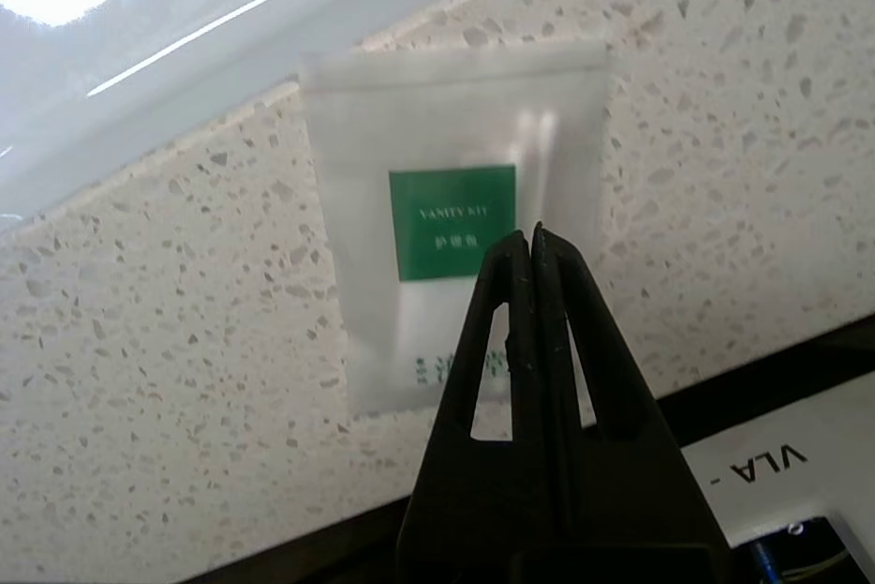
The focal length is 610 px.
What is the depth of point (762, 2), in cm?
13.4
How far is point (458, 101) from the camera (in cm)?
13.7
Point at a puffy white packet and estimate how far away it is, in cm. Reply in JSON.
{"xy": [456, 133], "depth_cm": 13.9}
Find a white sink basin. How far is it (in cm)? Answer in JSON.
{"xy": [69, 47], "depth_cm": 24.8}
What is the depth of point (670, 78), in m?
0.140
